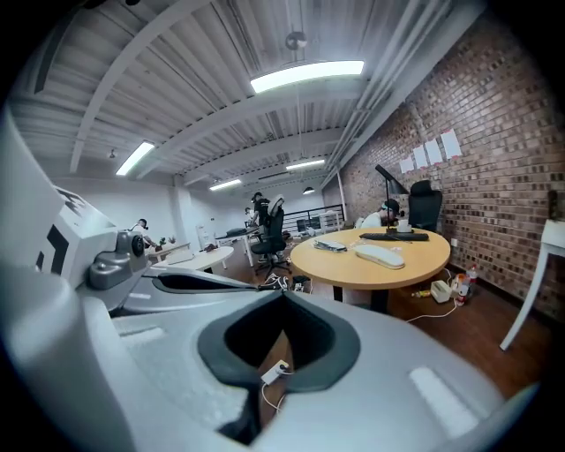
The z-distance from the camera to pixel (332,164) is 5.04 meters.
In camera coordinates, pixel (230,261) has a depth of 3.43 meters.
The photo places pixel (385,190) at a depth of 2.45 meters.
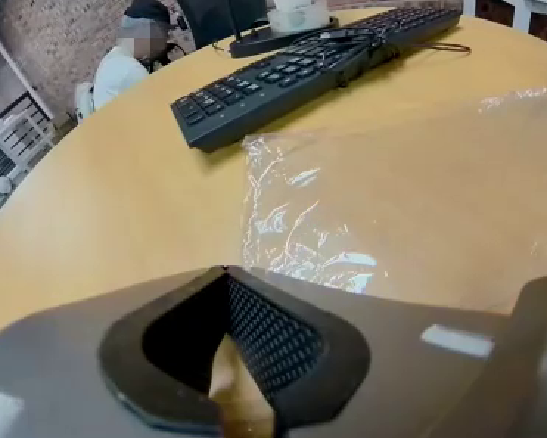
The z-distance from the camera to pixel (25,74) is 1.79 meters.
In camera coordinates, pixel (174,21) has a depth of 0.70 meters.
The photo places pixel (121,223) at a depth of 0.17 meters.
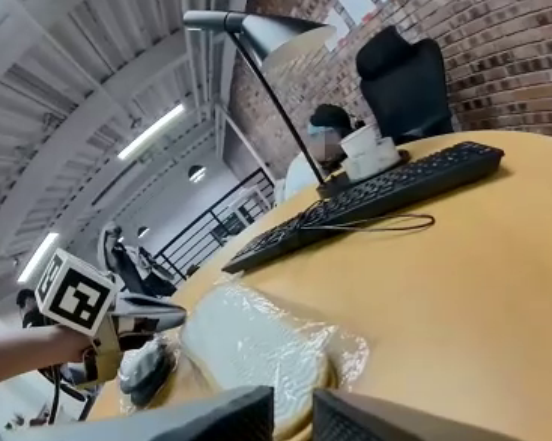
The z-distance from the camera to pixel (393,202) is 0.25 meters.
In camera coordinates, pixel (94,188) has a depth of 4.07 meters.
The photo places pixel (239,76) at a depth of 3.43 meters.
